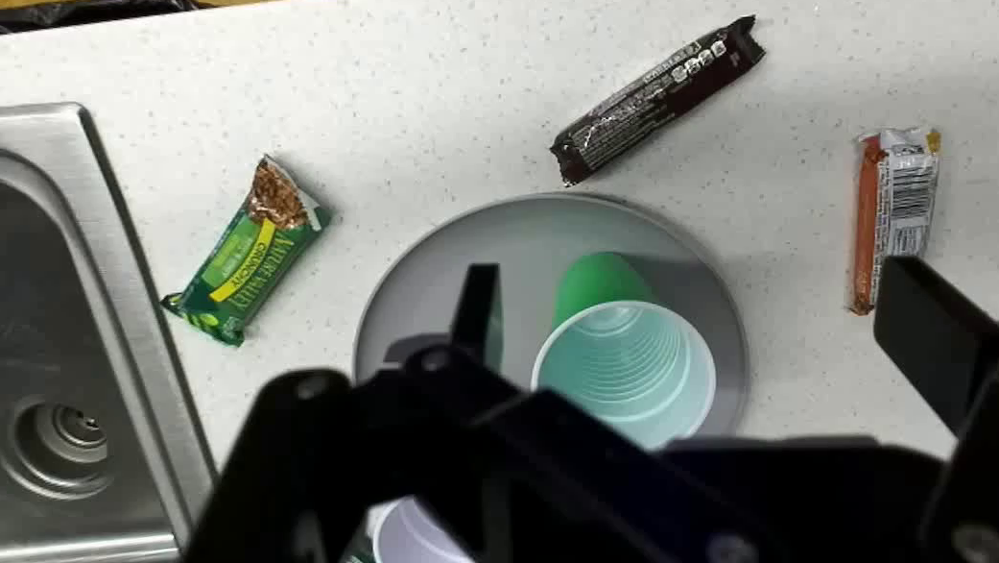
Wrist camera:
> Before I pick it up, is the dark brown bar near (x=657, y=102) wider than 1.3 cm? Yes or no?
Yes.
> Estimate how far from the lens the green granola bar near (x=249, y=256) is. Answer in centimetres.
43.2 cm.
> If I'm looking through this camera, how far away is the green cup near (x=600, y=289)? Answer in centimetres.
39.0 cm.
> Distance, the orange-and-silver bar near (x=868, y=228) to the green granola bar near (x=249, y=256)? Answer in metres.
0.383 m.
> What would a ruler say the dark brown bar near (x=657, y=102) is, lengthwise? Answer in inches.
5.3 in.
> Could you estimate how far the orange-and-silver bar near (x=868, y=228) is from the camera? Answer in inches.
17.1 in.
